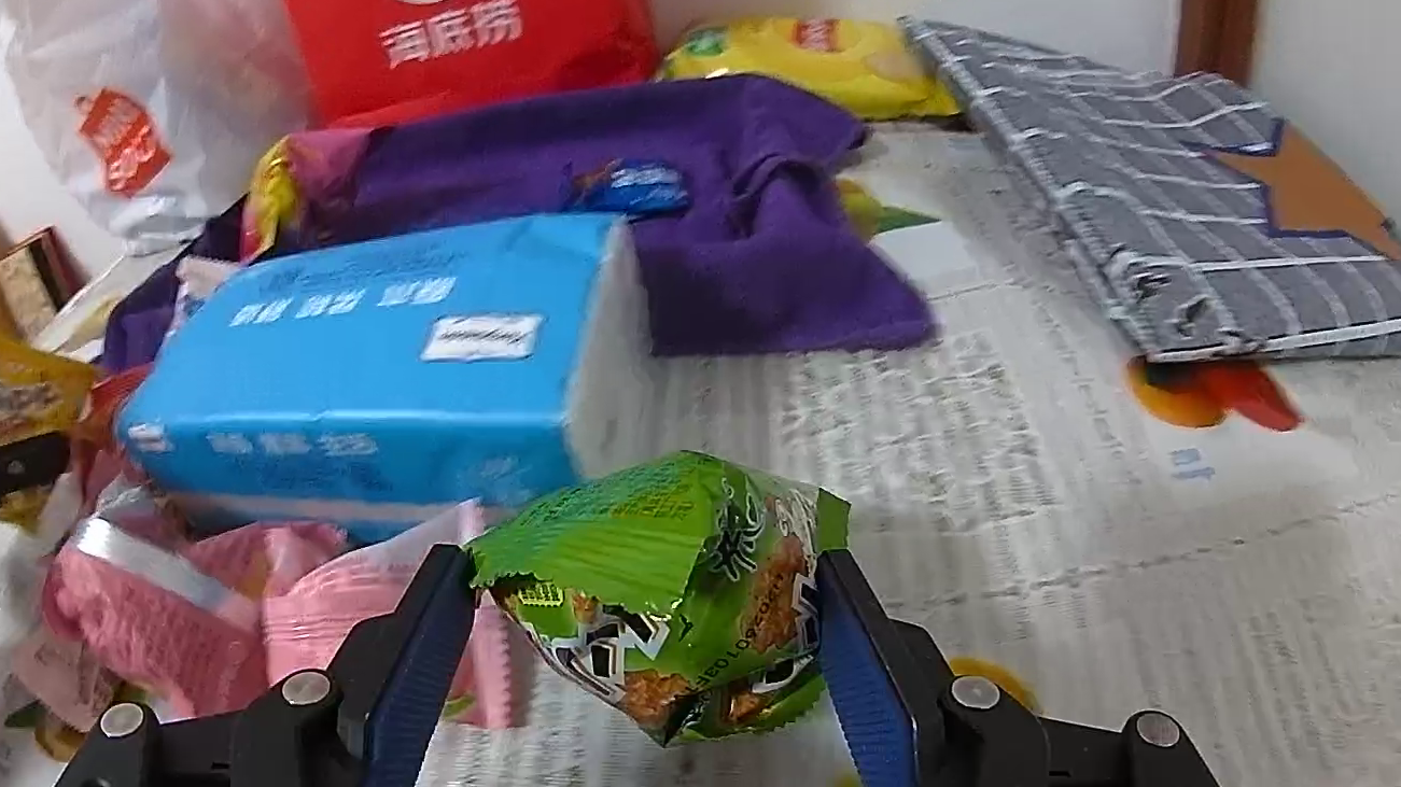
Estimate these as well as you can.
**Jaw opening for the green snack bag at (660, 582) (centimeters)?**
5.8

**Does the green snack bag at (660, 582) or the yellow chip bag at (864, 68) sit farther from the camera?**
yellow chip bag

